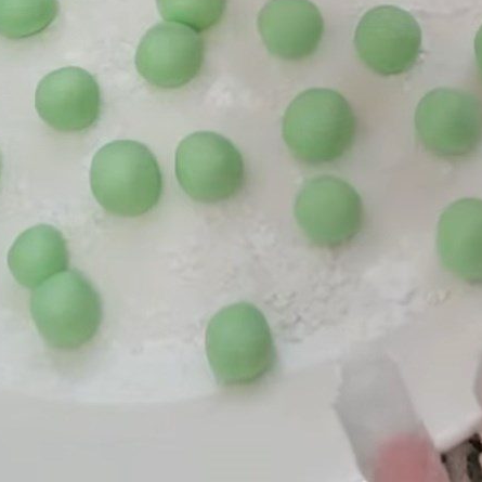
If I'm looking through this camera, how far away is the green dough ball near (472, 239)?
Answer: The green dough ball near (472, 239) lies at roughly 61.0 centimeters from the camera.
